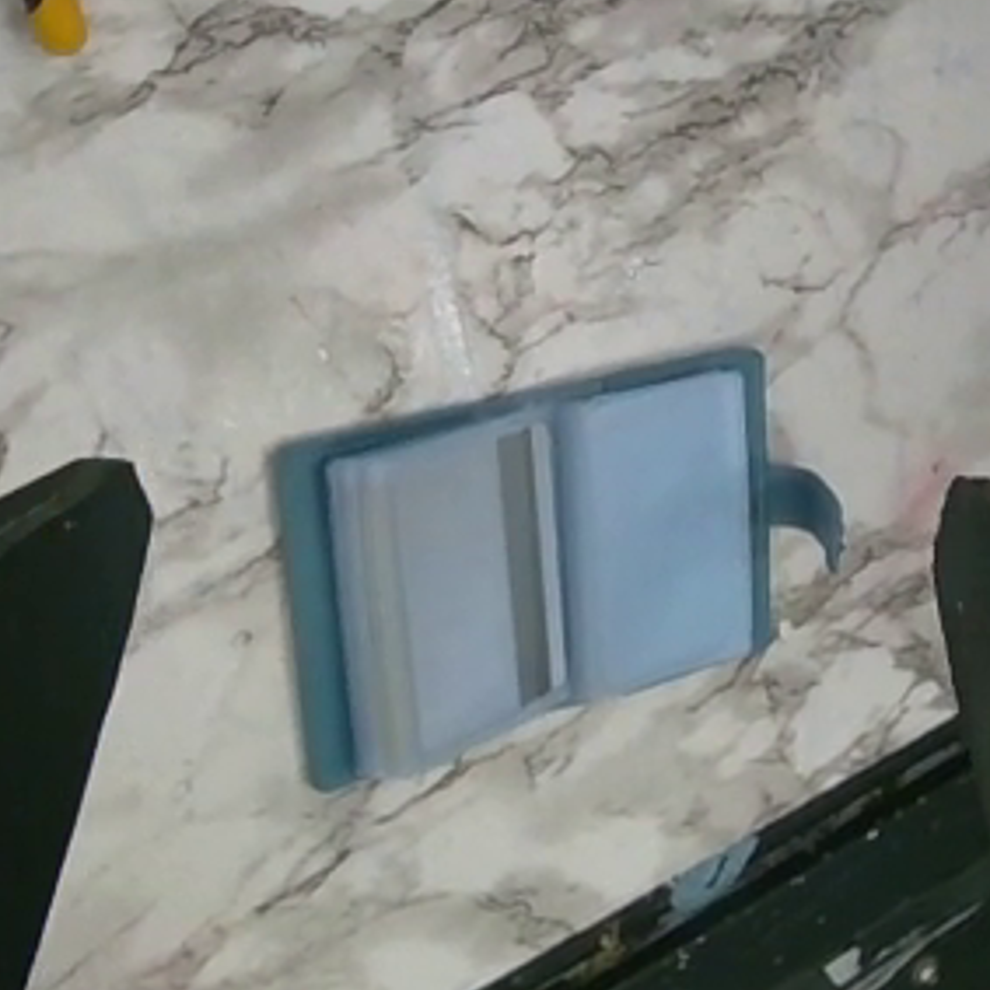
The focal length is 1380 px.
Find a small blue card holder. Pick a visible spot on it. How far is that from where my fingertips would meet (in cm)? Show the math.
Where the fingertips would meet: at (524, 512), depth ≈ 14.9 cm
Small blue card holder: at (515, 557), depth ≈ 39.5 cm
Ahead = object depth - fingertip depth = 39.5 - 14.9 = 24.6 cm
Right of the fingertips ≈ -1.3 cm
Down from the fingertips ≈ 4.4 cm
Distance = sqrt(ahead^2 + right^2 + down^2) = sqrt(24.6^2 + (-1.3)^2 + 4.4^2) = 25.0 cm
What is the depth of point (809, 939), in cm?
51.4
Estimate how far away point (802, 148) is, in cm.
43.4
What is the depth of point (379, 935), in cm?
41.3
